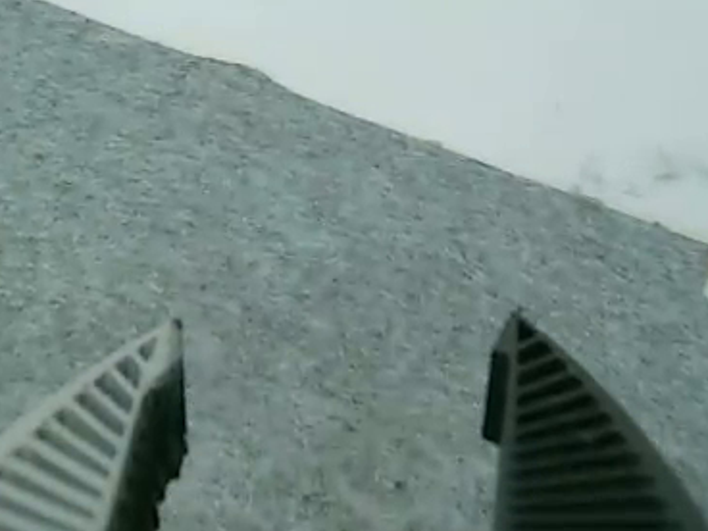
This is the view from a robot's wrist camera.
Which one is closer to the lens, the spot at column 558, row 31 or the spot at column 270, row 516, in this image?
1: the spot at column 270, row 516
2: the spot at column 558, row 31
1
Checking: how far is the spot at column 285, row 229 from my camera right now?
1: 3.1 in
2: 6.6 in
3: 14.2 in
3
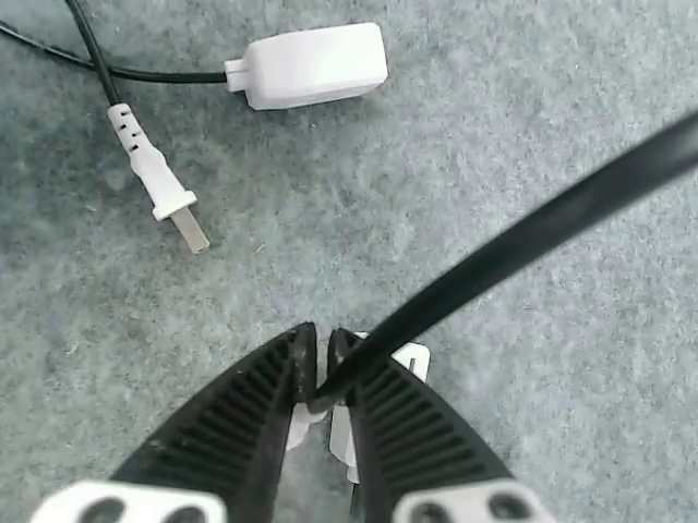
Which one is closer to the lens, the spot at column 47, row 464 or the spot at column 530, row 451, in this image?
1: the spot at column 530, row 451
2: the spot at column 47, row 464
2
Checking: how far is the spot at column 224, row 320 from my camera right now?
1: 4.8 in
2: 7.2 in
2
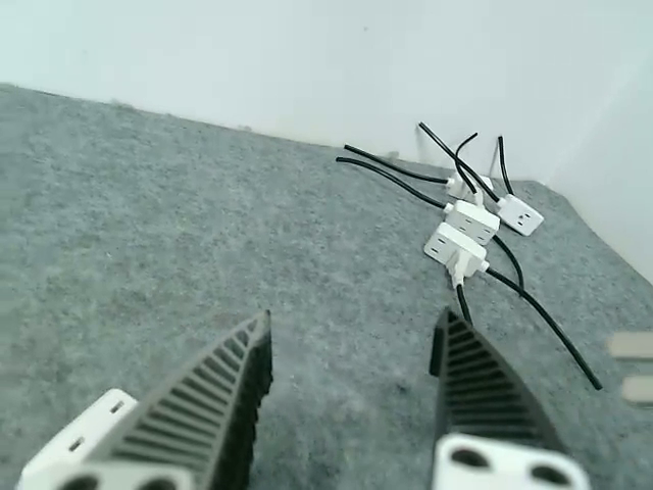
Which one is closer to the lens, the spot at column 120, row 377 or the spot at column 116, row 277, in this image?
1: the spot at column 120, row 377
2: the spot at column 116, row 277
1
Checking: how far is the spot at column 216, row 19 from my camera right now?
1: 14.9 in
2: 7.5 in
1
